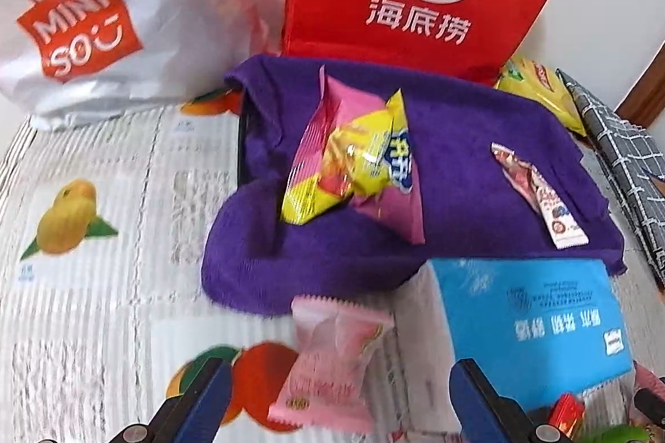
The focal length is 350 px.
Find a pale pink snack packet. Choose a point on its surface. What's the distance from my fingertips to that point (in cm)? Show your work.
Where the fingertips would meet: at (339, 362), depth ≈ 13.1 cm
Pale pink snack packet: at (339, 337), depth ≈ 17.1 cm
Forward = object depth − fingertip depth = 17.1 − 13.1 = 4.0 cm
Right of the fingertips ≈ 0.0 cm
Down from the fingertips ≈ -0.2 cm
Distance = √(forward² + right² + down²) = √(4.0² + 0.0² + (-0.2)²) = 4.0 cm
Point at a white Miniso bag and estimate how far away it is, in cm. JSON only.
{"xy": [106, 30], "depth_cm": 16.1}
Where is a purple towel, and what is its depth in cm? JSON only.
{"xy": [260, 260], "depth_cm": 17.2}
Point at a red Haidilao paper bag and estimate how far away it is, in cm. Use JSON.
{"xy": [455, 5], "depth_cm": 22.6}
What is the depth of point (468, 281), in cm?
16.5
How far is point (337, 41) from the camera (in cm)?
26.2
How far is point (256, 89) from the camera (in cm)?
24.2
